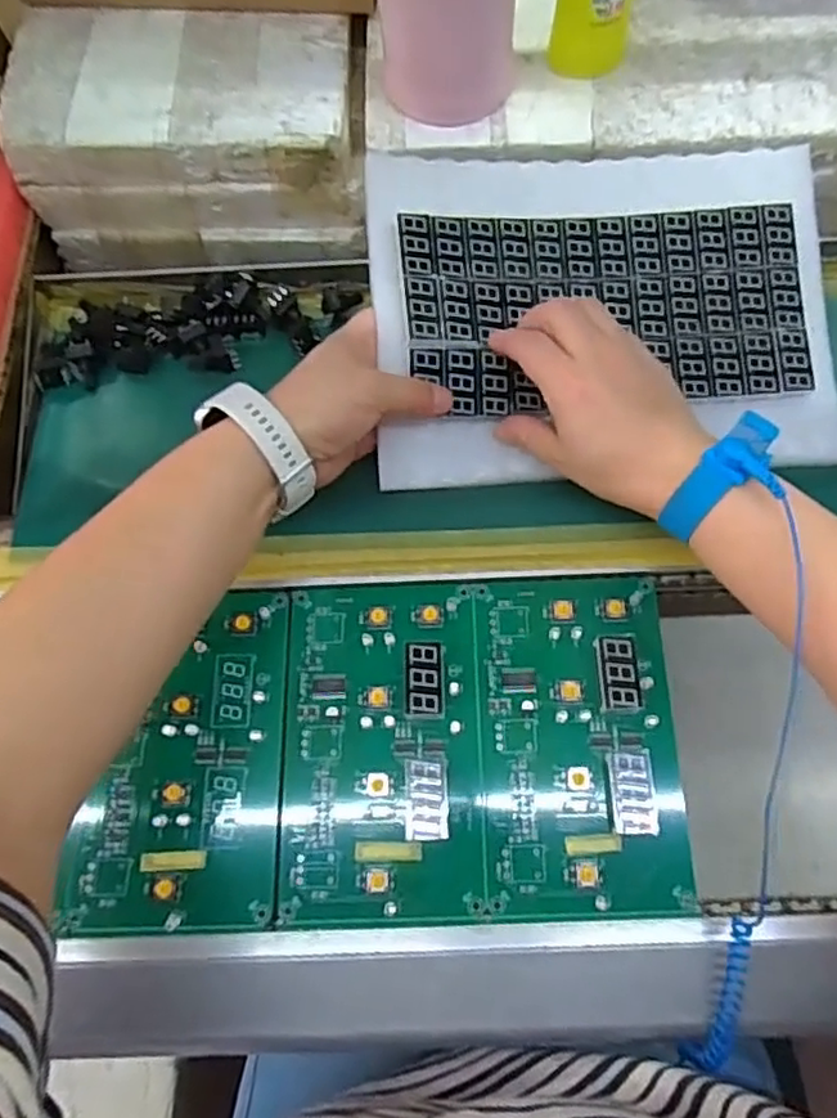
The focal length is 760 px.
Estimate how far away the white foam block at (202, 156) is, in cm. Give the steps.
Edges: (0, 138), (361, 138)
True size ~ 24.8 cm
Apparent size = 361 - 0 = 361 px
Depth = focal length * true size / apparent size = 760 * 24.8 / 361 = 52.2 cm
